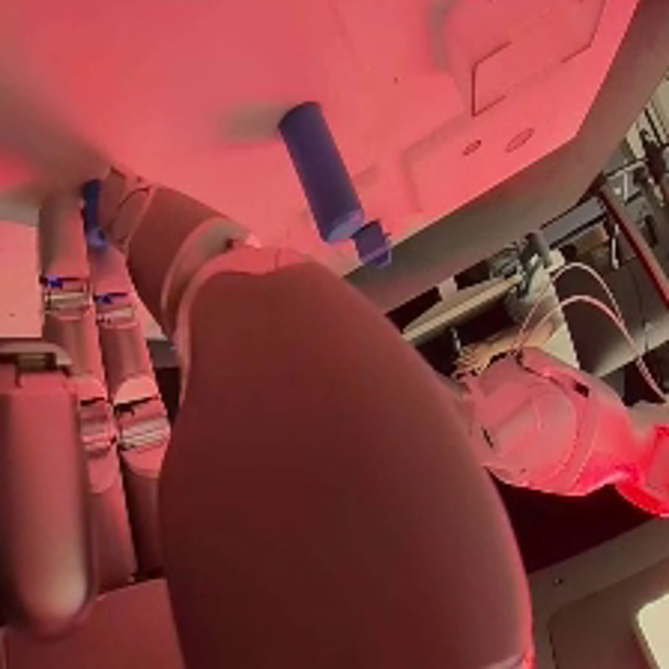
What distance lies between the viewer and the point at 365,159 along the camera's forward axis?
21.3cm

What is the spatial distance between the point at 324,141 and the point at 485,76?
82 mm

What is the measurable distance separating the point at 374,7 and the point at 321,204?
6.0 centimetres

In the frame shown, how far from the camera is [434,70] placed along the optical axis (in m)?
0.169

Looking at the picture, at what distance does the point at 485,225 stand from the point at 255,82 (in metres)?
0.474

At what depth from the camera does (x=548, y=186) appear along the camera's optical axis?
493mm

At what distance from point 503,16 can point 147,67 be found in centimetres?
13.4

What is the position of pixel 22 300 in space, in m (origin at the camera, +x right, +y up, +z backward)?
(-0.156, 0.015, -0.161)

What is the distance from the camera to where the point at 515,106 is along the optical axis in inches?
8.75

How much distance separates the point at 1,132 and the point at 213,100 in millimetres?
72

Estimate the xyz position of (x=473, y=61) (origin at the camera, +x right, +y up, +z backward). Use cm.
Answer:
(6.2, 8.8, -15.3)

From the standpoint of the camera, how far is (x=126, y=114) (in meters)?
0.110

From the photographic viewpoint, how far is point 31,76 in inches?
3.08

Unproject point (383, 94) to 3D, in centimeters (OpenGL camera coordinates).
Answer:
(2.5, 8.4, -16.9)

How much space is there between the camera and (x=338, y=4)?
4.59 inches

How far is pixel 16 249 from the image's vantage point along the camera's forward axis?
0.129 meters

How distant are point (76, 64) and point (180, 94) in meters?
0.037

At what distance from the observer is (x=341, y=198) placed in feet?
0.421
